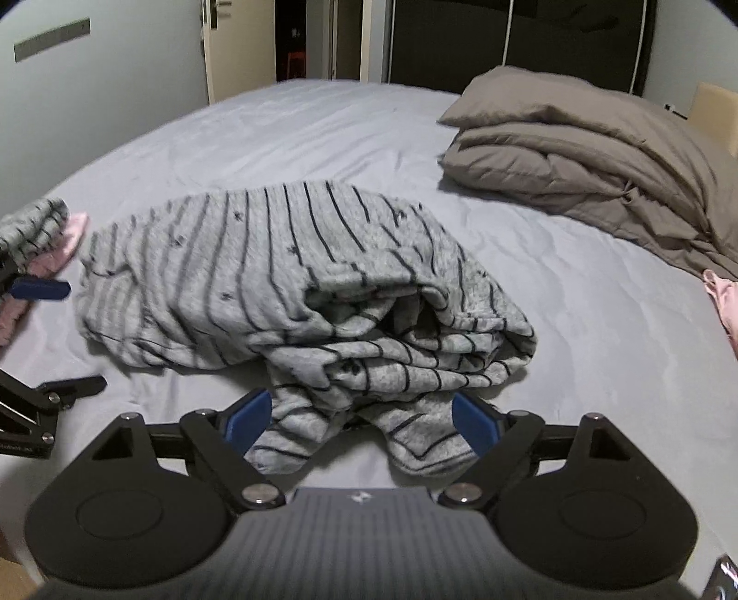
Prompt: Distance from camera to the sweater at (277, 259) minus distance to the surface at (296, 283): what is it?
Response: 108mm

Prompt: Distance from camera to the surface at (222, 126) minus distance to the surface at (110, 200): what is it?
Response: 284mm

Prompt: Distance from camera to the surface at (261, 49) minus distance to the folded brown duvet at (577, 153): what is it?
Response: 1409mm

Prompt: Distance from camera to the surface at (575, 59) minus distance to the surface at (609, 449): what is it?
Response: 1350mm

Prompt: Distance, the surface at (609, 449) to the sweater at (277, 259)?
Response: 288mm

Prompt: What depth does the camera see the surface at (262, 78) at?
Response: 2003mm

